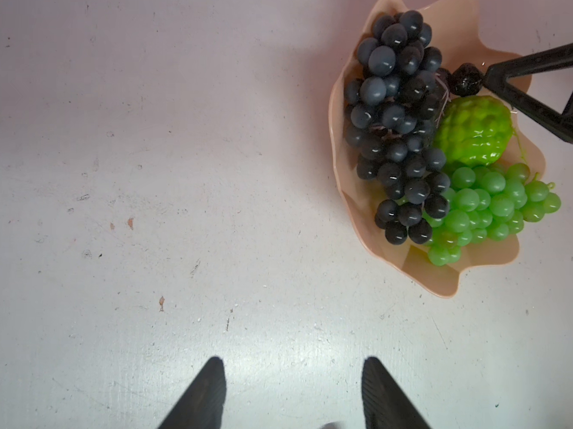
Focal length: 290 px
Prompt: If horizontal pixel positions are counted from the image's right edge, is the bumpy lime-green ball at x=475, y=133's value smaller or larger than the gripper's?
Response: Smaller

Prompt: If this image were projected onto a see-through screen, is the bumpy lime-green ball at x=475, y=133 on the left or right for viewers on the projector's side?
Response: Right

